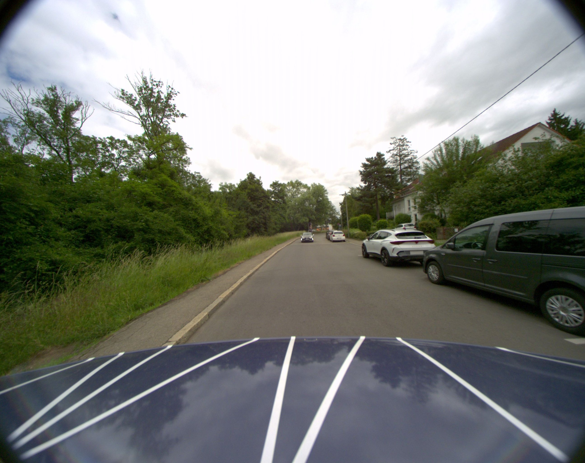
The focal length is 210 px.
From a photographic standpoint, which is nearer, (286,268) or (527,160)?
(286,268)

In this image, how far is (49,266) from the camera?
630 cm

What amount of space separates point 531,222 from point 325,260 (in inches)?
309

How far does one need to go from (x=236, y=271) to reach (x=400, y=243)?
261 inches

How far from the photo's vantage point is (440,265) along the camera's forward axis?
5433mm

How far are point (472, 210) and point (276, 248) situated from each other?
1462cm

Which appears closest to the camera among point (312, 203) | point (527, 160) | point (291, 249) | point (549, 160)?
point (549, 160)

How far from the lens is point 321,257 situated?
12.1 meters

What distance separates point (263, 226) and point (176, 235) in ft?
55.0

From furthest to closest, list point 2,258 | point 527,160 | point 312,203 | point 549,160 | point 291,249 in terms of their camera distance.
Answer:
1. point 312,203
2. point 291,249
3. point 527,160
4. point 549,160
5. point 2,258

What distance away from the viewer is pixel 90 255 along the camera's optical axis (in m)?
8.00

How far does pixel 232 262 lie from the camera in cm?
1129

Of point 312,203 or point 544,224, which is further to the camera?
point 312,203

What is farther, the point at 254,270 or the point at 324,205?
the point at 324,205

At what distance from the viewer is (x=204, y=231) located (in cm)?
1353

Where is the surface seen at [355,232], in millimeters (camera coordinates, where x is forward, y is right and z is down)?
(27432, 8292, -110)

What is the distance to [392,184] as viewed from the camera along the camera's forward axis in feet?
133

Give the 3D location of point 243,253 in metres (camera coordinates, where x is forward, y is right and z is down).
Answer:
(14.47, -3.54, 1.42)

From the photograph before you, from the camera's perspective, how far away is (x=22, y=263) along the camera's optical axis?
5881 mm

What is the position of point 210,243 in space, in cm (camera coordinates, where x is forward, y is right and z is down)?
(1392, -562, 66)

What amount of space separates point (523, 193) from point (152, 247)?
57.2ft

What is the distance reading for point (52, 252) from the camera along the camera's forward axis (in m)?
6.84

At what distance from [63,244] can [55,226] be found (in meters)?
1.85
